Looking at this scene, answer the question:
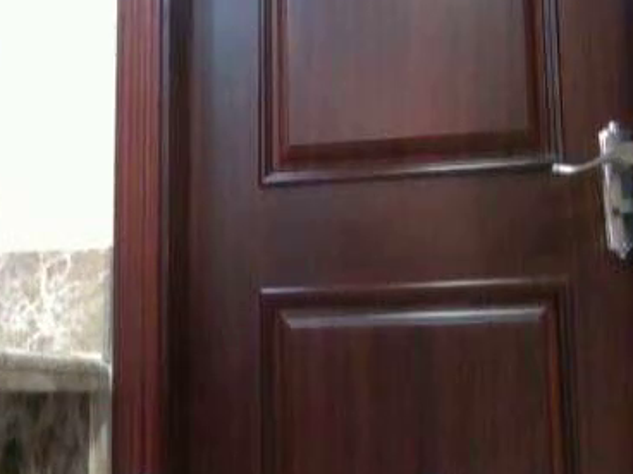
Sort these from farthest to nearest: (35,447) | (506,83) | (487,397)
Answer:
(506,83)
(487,397)
(35,447)

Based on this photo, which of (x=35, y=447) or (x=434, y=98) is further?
(x=434, y=98)

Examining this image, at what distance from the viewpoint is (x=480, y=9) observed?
0.93m

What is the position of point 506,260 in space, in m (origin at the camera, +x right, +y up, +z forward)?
(0.278, -0.028, 0.865)

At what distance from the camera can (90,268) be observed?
76.6cm

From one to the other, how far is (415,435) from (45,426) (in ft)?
1.68

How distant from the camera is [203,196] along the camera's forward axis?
894 mm

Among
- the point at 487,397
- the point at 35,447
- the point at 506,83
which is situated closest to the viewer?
the point at 35,447

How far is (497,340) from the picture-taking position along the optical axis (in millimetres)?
846

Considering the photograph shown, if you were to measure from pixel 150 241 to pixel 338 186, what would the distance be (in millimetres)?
299

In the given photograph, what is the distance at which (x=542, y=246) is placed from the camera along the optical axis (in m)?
0.86

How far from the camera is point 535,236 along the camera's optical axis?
2.849 ft

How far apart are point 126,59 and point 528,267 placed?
63.3cm

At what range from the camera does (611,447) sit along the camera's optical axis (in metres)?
0.81

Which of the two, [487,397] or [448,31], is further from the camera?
[448,31]

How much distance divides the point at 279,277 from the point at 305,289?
0.140 feet

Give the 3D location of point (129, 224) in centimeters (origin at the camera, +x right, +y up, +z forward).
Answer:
(-26.3, 1.4, 76.8)

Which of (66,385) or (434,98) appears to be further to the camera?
(434,98)

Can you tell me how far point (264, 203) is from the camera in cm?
89.1

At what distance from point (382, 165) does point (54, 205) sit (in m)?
0.50

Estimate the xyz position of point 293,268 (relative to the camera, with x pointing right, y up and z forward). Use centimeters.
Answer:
(-3.8, -3.8, 87.3)

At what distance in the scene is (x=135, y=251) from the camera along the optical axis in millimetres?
761

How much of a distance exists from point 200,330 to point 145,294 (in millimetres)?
131
